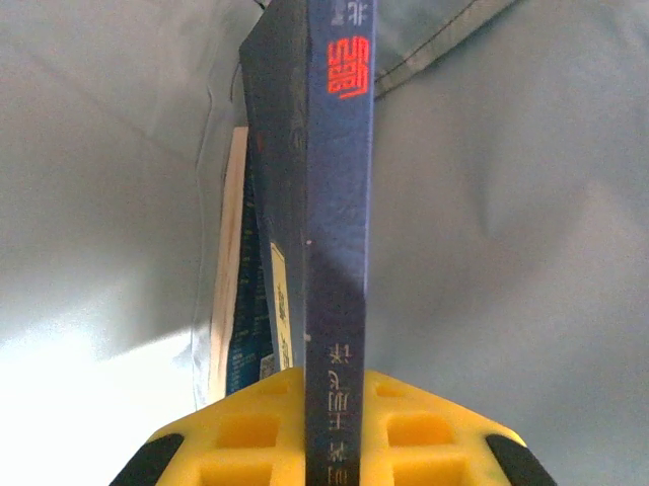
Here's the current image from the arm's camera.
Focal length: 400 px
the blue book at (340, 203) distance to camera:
5.3 cm.
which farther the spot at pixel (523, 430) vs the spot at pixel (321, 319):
The spot at pixel (523, 430).
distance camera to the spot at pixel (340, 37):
5.0 cm.
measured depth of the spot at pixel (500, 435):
6.3 cm.
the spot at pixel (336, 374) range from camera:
5.7 cm.
